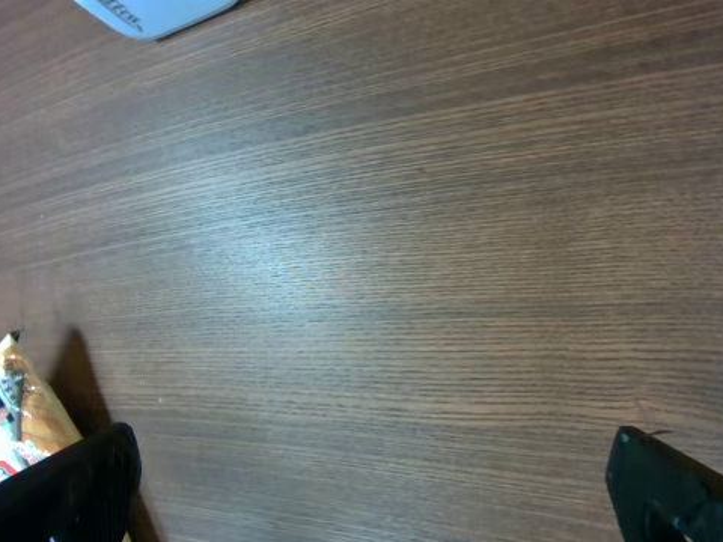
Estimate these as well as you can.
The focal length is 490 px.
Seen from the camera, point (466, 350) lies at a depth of 9.1 inches.
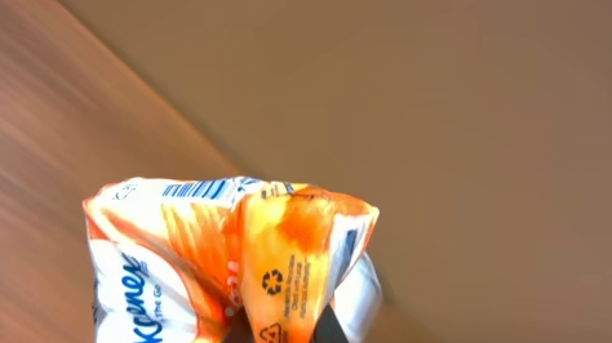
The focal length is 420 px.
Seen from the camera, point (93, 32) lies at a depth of 23.1 inches.
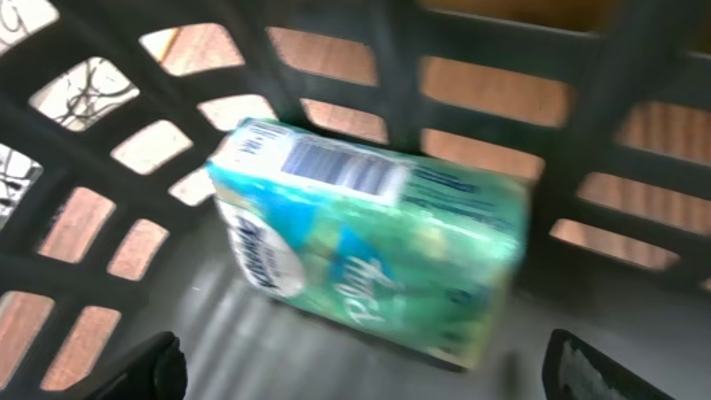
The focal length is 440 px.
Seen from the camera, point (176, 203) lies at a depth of 5.4 inches.
